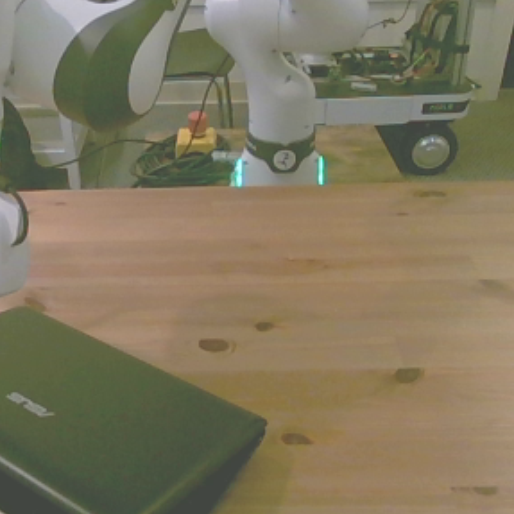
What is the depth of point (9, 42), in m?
0.53
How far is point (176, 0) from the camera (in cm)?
58.5
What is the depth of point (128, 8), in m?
0.56
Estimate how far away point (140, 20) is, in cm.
54.7
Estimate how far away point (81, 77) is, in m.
0.54
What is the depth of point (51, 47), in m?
0.55
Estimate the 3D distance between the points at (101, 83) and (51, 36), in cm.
5.7
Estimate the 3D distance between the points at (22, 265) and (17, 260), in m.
0.009
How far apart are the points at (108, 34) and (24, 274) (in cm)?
19.7
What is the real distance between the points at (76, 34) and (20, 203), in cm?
13.7
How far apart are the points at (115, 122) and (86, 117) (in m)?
0.02
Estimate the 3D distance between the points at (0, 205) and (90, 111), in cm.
10.0
